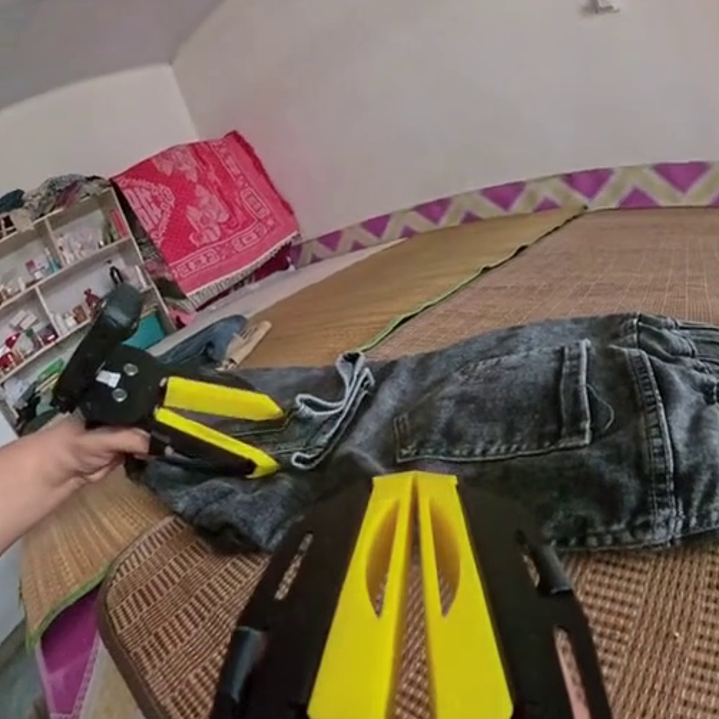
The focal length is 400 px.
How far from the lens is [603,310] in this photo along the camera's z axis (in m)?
0.76

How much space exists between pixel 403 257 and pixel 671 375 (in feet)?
6.25

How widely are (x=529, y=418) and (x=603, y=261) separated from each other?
38.79 inches

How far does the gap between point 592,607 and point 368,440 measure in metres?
0.34

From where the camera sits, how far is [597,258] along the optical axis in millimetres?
1156

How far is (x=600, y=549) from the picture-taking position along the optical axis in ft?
0.91

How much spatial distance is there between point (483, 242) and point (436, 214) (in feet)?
4.43

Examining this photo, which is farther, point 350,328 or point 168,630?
point 350,328

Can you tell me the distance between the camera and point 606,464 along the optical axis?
301 mm

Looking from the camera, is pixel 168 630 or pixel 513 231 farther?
pixel 513 231

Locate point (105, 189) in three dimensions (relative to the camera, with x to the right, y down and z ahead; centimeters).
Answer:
(-233.4, -169.2, 333.6)

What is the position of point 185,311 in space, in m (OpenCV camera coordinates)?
(-1.576, -0.494, 3.616)

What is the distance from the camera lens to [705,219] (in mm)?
1431

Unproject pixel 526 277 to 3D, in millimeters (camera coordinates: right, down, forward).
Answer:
(479, -262, 1144)

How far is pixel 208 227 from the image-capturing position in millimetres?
3640

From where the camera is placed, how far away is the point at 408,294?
51.55 inches

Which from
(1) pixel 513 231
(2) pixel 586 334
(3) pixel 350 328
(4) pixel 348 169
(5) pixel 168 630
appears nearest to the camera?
(5) pixel 168 630

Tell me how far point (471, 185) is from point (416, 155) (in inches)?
20.05

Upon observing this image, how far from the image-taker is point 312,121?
11.206ft

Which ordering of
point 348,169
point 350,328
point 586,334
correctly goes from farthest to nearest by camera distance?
point 348,169 > point 350,328 > point 586,334

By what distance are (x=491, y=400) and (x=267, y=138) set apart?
164.97 inches

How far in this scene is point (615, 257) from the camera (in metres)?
1.14

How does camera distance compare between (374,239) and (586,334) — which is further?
(374,239)
